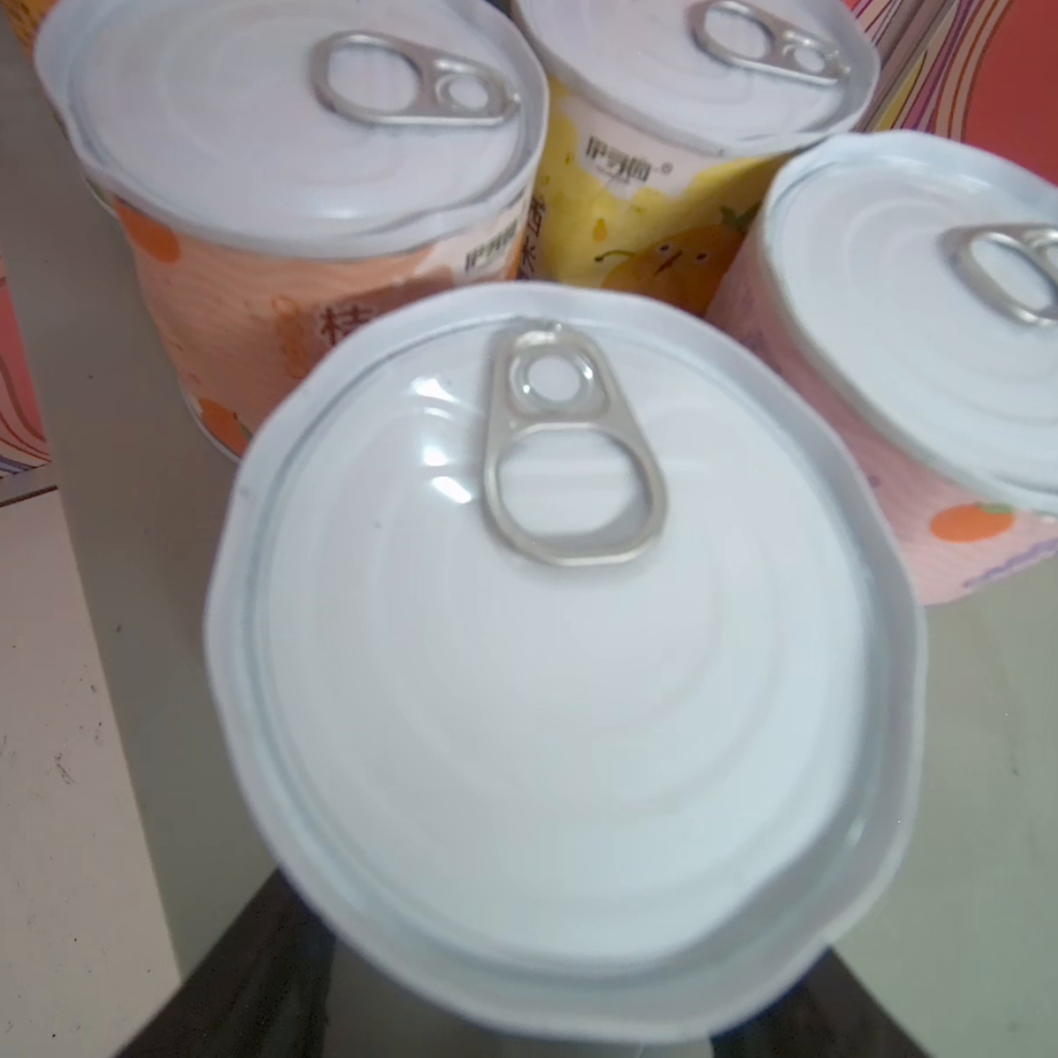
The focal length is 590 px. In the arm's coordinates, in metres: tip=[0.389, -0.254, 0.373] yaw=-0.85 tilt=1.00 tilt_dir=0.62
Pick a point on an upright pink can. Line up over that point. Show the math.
Upright pink can: pixel (563, 659)
Where the gripper would land: (507, 862)
Error right in the image ≈ -0.002 m
Error up in the image ≈ 0.015 m
Image right, in the arm's axes = (cos(yaw), sin(yaw)) = (cos(-0.85), sin(-0.85)) = (0.660, -0.751)
Image up, in the arm's axes = (-sin(yaw), cos(yaw)) = (0.751, 0.660)
Move = error right × image right + error up × image up = -0.002 × (0.660, -0.751) + 0.015 × (0.751, 0.660) = (0.010, 0.011) m
Goal = tip + move = (0.389, -0.254) + (0.010, 0.011) = (0.399, -0.243) m
Length of the move = √(0.010² + 0.011²) = 0.015 m
Lined up to begin with (within 0.02 m)? 0.015 < 0.02, so yes
